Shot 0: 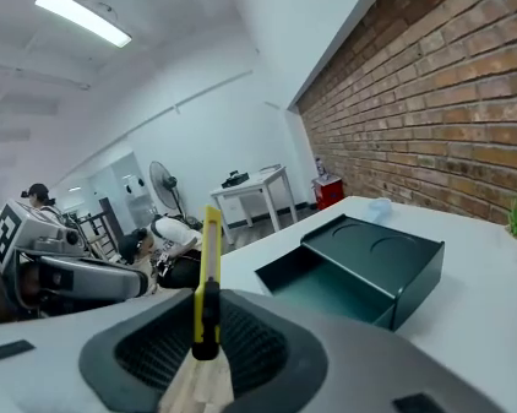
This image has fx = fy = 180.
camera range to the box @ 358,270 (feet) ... 1
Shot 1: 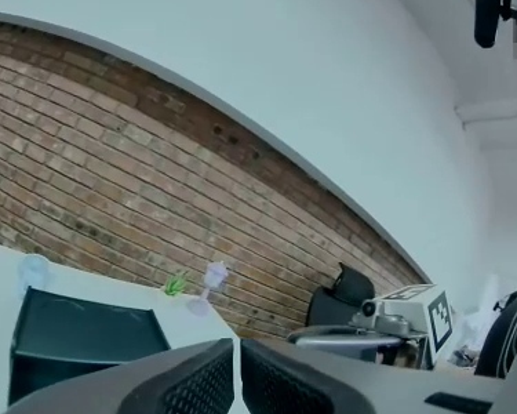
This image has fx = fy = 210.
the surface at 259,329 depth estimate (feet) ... 3
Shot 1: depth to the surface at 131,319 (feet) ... 1
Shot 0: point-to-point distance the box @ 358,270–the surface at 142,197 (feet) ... 11
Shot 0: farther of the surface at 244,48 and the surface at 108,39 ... surface at 244,48
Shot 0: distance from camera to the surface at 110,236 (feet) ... 9
